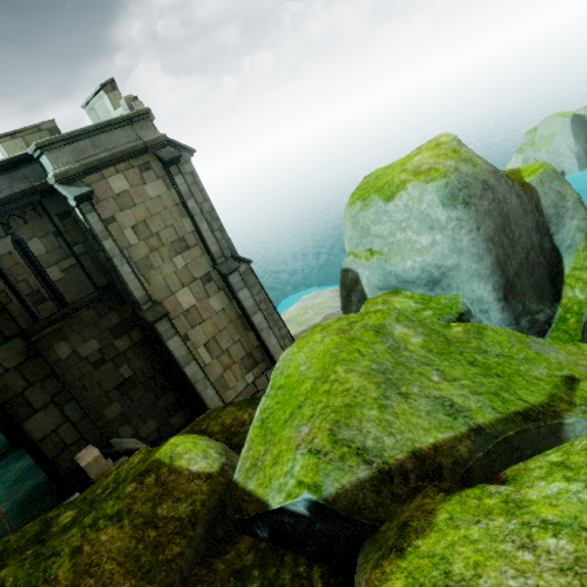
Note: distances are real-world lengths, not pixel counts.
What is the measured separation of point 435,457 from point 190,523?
191 cm

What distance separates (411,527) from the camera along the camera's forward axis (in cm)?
214

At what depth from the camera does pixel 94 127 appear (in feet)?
52.0

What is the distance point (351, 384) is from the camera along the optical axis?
11.1ft

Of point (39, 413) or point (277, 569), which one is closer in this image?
point (277, 569)

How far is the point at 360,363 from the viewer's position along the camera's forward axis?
358cm

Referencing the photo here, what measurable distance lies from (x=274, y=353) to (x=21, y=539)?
50.0 feet

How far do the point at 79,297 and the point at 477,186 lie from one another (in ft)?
48.0

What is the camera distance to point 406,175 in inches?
242

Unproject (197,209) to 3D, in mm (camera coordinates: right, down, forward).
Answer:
(-3785, -3234, 18155)

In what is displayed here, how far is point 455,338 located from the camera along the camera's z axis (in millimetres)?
3927

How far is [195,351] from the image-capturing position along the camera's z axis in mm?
17661

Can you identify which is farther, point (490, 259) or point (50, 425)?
point (50, 425)

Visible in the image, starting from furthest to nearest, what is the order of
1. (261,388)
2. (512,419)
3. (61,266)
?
1. (261,388)
2. (61,266)
3. (512,419)

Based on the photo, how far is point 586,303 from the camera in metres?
6.23

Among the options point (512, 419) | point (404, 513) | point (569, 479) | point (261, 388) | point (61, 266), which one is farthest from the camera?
point (261, 388)

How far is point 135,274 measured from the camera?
16.4 meters

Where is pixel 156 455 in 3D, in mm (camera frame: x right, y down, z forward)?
(-1275, 1528, 4047)

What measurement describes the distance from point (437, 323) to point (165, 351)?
1434 cm

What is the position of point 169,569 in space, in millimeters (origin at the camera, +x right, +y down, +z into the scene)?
(-866, 1949, 2966)

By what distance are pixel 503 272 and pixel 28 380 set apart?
6.86 metres

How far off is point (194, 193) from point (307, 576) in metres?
17.0

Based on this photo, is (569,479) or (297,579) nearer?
(569,479)
